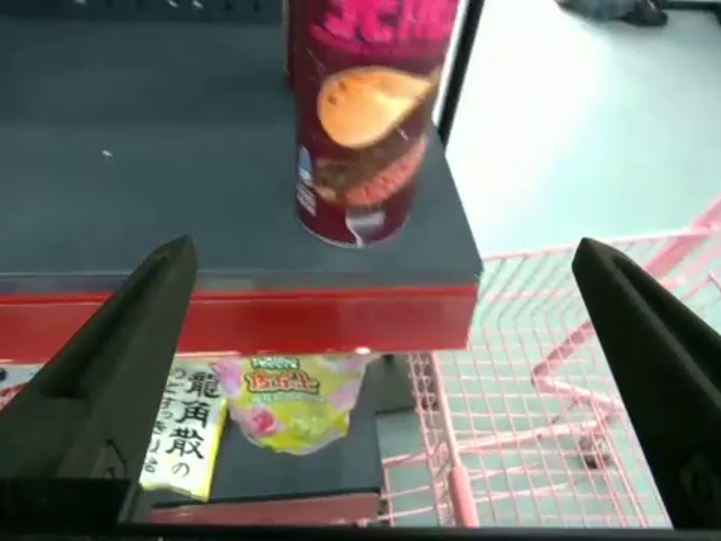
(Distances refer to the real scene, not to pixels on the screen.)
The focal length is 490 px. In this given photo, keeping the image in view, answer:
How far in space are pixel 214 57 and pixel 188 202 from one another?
0.18m

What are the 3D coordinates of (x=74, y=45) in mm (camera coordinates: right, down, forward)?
(-232, -182, 394)

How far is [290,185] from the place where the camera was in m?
0.30

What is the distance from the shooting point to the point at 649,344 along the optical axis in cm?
9.5

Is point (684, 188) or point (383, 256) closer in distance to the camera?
point (383, 256)

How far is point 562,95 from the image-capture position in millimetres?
2305

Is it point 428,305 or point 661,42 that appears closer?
point 428,305

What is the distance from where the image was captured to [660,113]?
232.3 cm

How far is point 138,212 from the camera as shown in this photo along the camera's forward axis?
0.904ft

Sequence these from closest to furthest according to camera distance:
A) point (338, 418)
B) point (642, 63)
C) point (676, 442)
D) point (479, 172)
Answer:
1. point (676, 442)
2. point (338, 418)
3. point (479, 172)
4. point (642, 63)

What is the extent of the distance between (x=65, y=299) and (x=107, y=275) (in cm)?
2.2

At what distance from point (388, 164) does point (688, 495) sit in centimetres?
17.5

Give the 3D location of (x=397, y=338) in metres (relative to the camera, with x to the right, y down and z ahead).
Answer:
(0.020, 0.038, 0.276)

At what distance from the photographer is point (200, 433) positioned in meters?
0.59

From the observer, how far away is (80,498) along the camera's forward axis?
6.2 cm

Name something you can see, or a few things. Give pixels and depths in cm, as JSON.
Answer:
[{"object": "green packet", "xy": [287, 404], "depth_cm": 54.4}, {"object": "white packet", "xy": [187, 436], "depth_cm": 58.1}, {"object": "shelf", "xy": [92, 166], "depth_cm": 29.9}]

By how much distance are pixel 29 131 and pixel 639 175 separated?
219.7 centimetres

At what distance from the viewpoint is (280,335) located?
26.3cm
